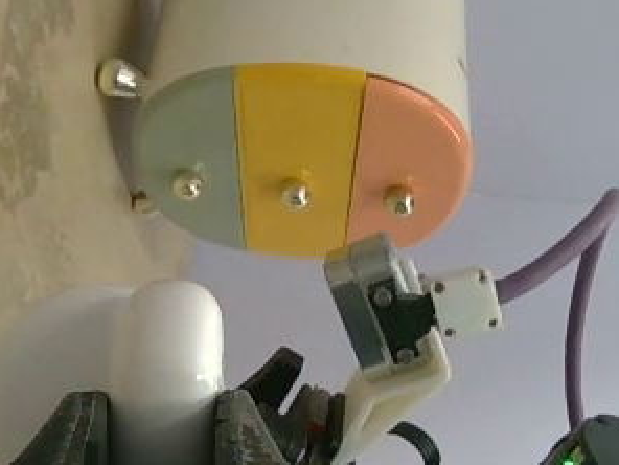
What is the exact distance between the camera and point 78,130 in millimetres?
507

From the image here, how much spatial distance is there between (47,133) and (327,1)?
0.20m

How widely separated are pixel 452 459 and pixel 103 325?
2.644 ft

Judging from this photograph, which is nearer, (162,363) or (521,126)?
(162,363)

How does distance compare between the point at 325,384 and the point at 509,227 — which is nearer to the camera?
the point at 325,384

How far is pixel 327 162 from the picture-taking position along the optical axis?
56.3cm

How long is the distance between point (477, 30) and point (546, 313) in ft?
1.22

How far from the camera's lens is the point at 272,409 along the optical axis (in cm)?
27.8

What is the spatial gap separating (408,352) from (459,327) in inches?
0.74

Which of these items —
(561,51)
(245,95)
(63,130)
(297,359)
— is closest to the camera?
(297,359)

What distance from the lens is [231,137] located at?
0.55 m

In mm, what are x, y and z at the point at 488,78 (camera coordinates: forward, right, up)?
(833, 173, 150)

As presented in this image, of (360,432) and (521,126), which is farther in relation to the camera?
(521,126)

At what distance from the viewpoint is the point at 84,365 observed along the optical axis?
15.4 cm

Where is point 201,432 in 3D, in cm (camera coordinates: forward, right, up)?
(13.6, -1.8, -3.4)

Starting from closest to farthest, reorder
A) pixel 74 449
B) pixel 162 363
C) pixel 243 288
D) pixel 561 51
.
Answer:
pixel 74 449 < pixel 162 363 < pixel 561 51 < pixel 243 288

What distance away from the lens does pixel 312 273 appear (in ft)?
3.25

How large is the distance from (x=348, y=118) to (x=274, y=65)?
0.06 metres

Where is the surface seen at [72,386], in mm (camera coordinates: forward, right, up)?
(153, -46, -30)

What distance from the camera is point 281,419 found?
0.27 m

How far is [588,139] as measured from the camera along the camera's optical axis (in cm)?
92.2

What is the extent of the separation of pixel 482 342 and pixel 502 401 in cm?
7.1

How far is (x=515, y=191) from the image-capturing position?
1033 mm
